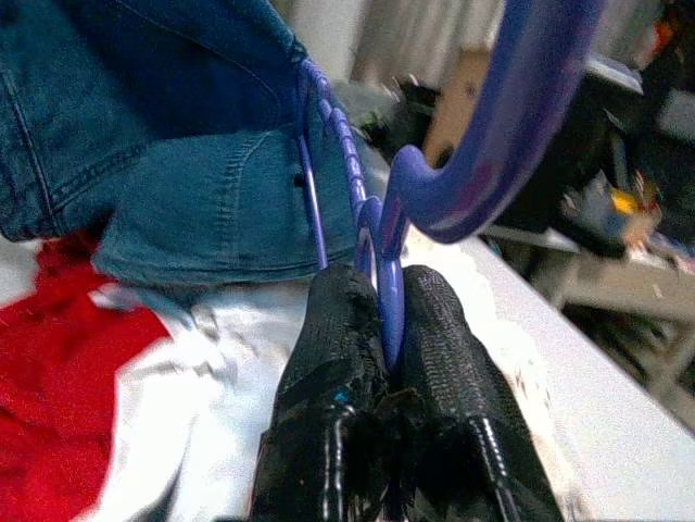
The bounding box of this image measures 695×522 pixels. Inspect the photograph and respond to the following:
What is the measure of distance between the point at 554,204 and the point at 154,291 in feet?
2.95

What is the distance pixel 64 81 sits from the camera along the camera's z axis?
0.845 ft

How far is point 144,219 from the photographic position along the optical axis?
24.4cm

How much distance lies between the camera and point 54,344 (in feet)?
0.82

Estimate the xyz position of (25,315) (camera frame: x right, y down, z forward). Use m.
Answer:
(-0.209, 0.038, 0.284)

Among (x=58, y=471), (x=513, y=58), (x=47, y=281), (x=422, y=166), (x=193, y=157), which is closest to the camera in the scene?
(x=513, y=58)

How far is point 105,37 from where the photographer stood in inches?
10.05

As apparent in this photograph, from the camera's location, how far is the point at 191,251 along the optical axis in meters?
0.24

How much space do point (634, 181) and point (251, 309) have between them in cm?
115.4

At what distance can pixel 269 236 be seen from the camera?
0.770 ft

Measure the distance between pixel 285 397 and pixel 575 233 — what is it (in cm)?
112.0

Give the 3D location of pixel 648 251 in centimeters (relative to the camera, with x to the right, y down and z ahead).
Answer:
(76.3, -1.5, 110.4)

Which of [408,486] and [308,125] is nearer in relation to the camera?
[408,486]

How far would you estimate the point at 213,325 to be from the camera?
0.860 feet

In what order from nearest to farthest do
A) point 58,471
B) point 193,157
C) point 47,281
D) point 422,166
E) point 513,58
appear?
point 513,58
point 422,166
point 58,471
point 193,157
point 47,281

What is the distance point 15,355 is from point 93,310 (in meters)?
0.05

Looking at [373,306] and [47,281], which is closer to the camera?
[373,306]

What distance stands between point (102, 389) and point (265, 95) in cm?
18.4

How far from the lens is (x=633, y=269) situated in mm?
1061

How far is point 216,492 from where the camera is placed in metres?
0.18

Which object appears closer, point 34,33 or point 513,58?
point 513,58

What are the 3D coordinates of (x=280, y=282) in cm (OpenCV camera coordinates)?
(-4.1, 1.5, 27.2)
